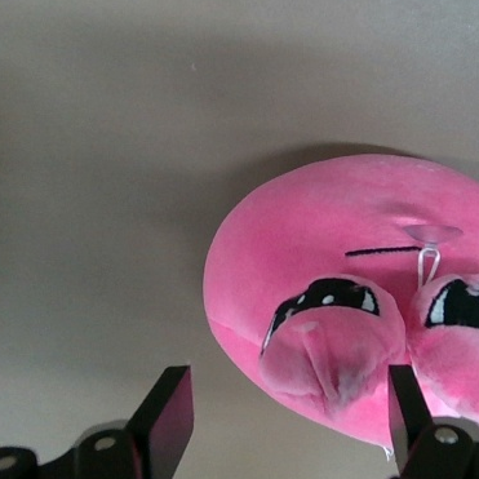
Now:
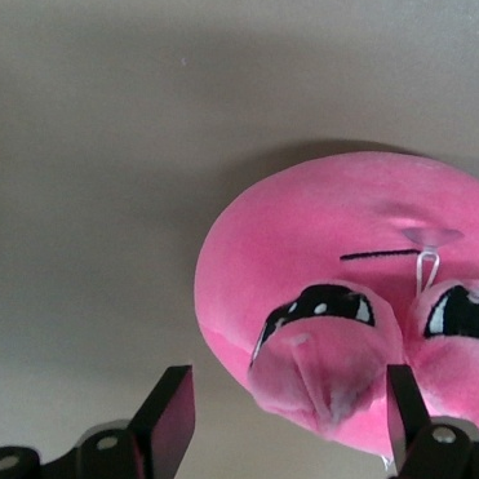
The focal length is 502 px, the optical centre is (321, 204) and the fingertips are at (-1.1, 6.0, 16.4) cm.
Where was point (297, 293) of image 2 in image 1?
[305, 287]
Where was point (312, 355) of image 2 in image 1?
[321, 342]
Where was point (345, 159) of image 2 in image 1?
[349, 161]
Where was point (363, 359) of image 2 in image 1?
[369, 345]
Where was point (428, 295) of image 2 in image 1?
[429, 288]
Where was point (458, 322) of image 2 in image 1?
[458, 312]
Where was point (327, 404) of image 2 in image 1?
[335, 387]
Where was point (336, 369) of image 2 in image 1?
[343, 355]
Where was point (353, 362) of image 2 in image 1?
[359, 347]
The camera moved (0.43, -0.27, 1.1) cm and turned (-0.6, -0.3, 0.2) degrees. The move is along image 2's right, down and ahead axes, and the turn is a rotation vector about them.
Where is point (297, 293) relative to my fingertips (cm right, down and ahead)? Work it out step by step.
Same point in image 1: (305, 287)
Lens distortion: small
With the camera's turn undone = (305, 287) rotated by (0.6, 0.3, -0.2) degrees = (308, 282)
Disparity in x = 308 - 297 = 11 px
Pixels from centre = 308 - 321 = -13 px
Depth = (focal length × move right - pixels from centre × move ahead) / disparity = (502 × 0.43 - (-13) × 1.1) / 11 = (215.86 - (-14.3)) / 11 = 230.16 / 11 = 20.9 cm
Right of the camera = (x - centre x) × depth / focal length = (297 - 321) × 20.9 / 502 = -1.0 cm
Down from the camera = (y - centre y) × depth / focal length = (293 - 204) × 20.9 / 502 = 3.7 cm
From the fingertips = (right, down, depth) - fingertips = (-1.0, 3.7, 20.9) - (-1.1, 6.0, 16.4) = (0.1, -2.3, 4.5) cm
Would closing now pinch that exact spot? no
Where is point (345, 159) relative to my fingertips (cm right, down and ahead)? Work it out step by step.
Same point in image 1: (349, 161)
Lens distortion: small
With the camera's turn undone = (349, 161) rotated by (0.6, 0.3, -0.2) degrees = (352, 156)
Disparity in x = 352 - 345 = 7 px, too small to triangulate
Depth ≈ 27.2 cm
Right of the camera = (x - centre x) × depth / focal length = (345 - 321) × 27.2 / 502 = 1.3 cm
Down from the camera = (y - centre y) × depth / focal length = (159 - 204) × 27.2 / 502 = -2.4 cm
From the fingertips = (right, down, depth) - fingertips = (1.3, -2.4, 27.2) - (-1.1, 6.0, 16.4) = (2.4, -8.4, 10.8) cm
Would closing now pinch that exact spot? no
